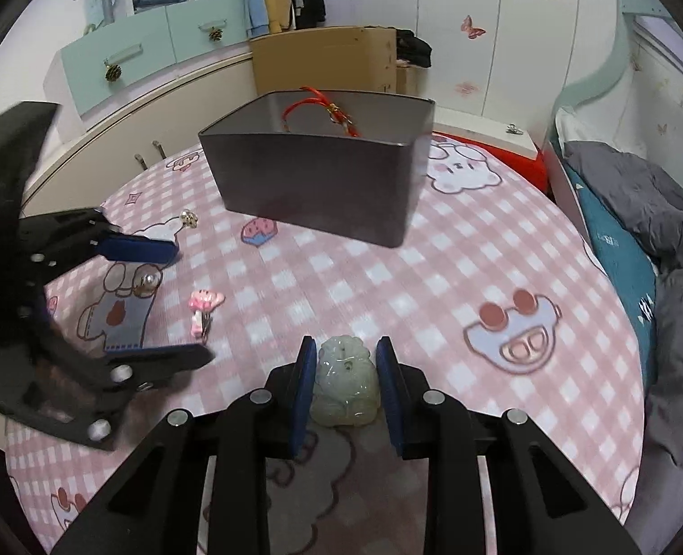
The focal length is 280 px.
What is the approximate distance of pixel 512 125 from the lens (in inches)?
42.71

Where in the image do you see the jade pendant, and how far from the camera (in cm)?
(344, 388), 11.2 cm

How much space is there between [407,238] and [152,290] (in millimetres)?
174

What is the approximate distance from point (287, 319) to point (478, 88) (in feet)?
4.988

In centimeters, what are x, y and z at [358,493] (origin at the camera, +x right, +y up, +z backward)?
(0.7, -8.7, -8.8)

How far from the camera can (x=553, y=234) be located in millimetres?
167

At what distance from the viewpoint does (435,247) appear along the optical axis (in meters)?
0.165

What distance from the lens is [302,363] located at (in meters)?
0.100

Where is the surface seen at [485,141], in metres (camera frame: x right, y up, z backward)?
(0.635, 0.601, -1.003)

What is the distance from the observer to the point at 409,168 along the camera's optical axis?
125 millimetres

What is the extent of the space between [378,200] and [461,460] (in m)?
0.125

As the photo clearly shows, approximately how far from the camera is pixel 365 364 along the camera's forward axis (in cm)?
11.9

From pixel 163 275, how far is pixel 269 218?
0.087 metres

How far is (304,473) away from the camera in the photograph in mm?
94

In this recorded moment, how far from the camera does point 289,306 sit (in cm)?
14.6

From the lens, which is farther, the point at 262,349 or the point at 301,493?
the point at 262,349

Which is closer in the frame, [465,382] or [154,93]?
[465,382]

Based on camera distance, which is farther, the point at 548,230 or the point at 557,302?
the point at 548,230
